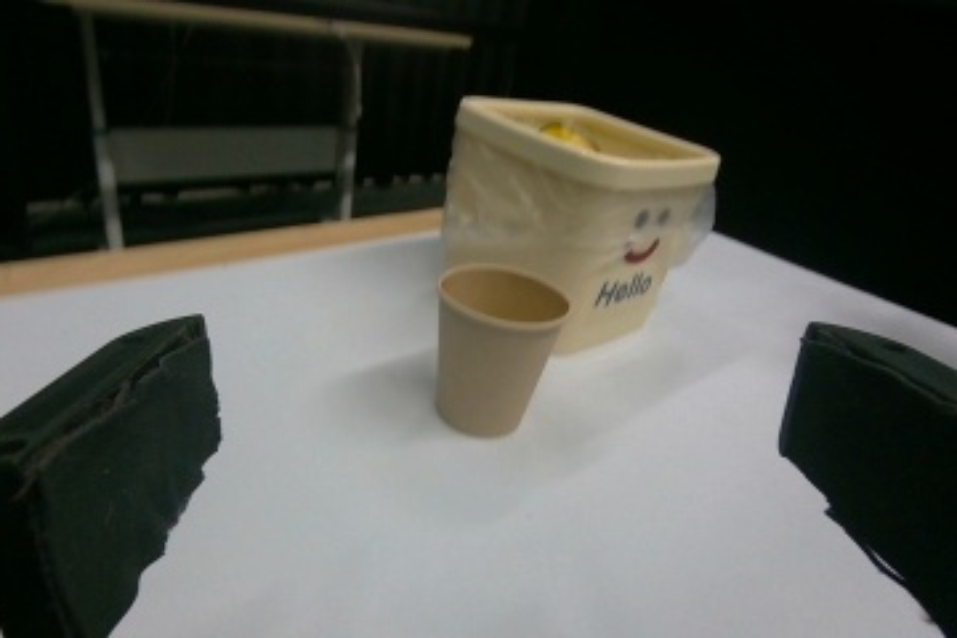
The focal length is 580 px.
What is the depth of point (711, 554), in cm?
28.5
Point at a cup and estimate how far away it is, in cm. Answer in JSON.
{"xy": [498, 349], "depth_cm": 29.7}
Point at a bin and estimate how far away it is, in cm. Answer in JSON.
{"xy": [586, 232], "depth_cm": 37.3}
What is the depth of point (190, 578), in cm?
23.4
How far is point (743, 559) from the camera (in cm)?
28.5
